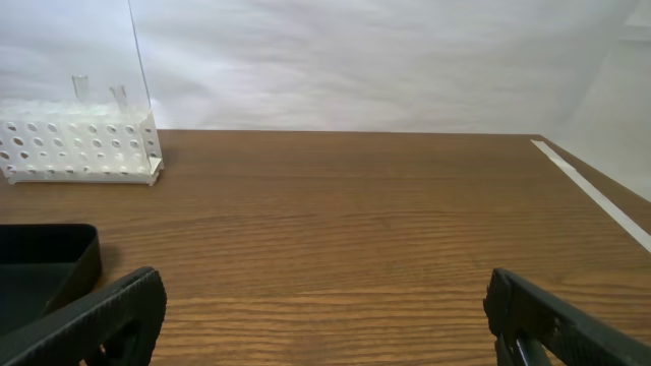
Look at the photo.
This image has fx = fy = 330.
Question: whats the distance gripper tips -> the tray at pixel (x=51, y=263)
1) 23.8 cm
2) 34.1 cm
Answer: 2

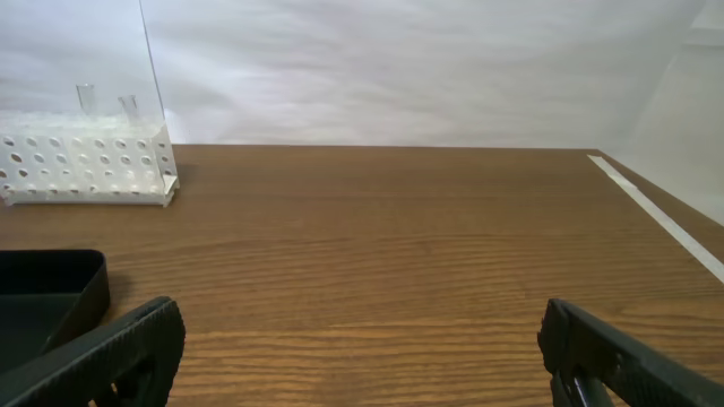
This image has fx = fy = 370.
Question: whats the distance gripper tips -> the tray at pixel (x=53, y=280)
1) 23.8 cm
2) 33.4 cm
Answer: 2

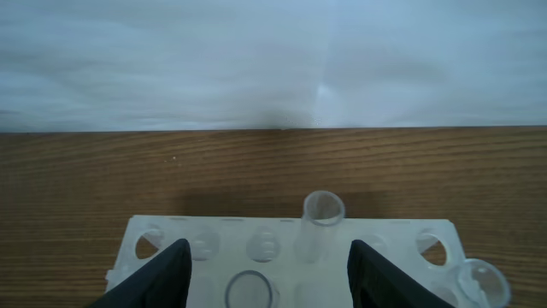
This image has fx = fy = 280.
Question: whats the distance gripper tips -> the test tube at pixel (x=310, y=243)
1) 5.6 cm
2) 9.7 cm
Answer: 1

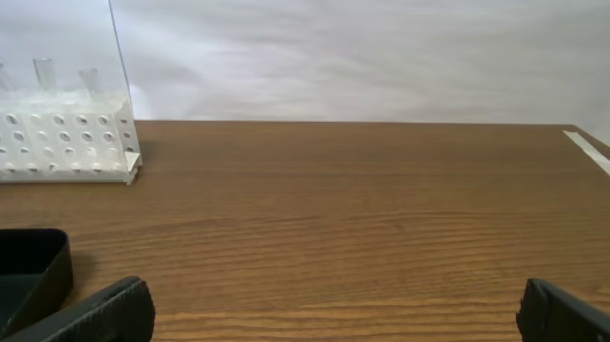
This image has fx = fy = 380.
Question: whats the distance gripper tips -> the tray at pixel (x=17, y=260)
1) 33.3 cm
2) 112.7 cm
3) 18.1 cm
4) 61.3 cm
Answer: 1

